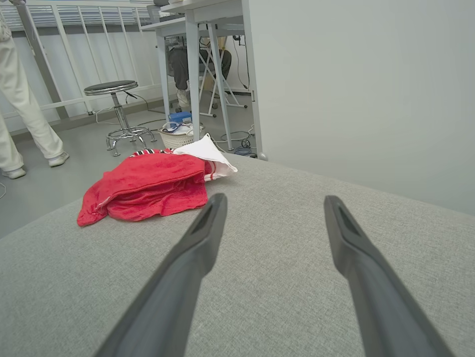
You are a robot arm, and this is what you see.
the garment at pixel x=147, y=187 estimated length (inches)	7.8
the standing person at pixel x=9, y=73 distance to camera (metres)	1.382
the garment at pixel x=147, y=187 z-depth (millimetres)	372
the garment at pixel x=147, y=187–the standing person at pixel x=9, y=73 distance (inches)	71.2
